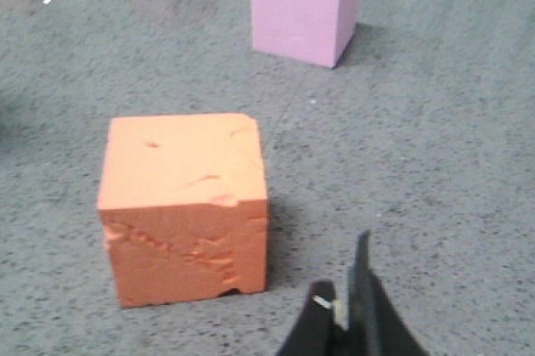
Input: Does the block at [184, 216] span less than 30 mm in width? Reply YES or NO.
Output: NO.
Input: Centring the block at [184, 216] horizontally in the frame: does it need to travel right or left?
Output: right
